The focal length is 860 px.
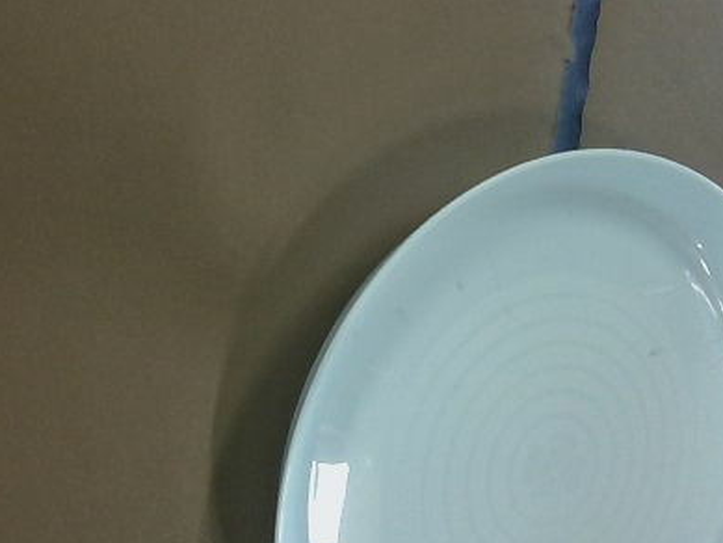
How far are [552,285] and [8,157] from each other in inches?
5.80

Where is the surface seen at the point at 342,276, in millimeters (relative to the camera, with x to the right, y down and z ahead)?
(-5, 1, 221)

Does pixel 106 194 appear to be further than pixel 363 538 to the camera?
No

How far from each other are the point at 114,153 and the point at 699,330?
0.188m

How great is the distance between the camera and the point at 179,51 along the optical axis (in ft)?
0.642

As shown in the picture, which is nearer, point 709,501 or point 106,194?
point 106,194

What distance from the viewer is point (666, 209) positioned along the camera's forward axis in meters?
0.253

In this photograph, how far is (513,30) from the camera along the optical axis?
0.235 m

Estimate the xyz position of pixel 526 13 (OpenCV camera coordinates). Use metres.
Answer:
(0.046, -0.072, 0.236)

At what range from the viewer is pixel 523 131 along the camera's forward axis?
0.790 feet

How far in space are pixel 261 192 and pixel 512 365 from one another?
3.47 inches

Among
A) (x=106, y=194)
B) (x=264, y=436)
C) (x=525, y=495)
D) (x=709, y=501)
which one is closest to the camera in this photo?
(x=106, y=194)

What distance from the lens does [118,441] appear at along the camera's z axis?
0.202m

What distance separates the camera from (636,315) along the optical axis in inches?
10.38

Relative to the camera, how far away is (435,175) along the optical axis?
0.230 metres

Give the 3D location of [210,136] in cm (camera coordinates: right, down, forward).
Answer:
(-3.5, -3.2, 20.2)

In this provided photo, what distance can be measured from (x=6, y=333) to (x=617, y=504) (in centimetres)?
18.4

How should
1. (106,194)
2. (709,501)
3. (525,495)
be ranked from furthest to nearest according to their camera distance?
(709,501)
(525,495)
(106,194)

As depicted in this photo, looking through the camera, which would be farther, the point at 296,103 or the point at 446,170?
the point at 446,170

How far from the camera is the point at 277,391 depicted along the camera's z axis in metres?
0.218

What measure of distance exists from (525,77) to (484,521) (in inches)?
4.92

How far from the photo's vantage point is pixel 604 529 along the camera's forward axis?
268 mm

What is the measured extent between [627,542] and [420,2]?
17.5 cm
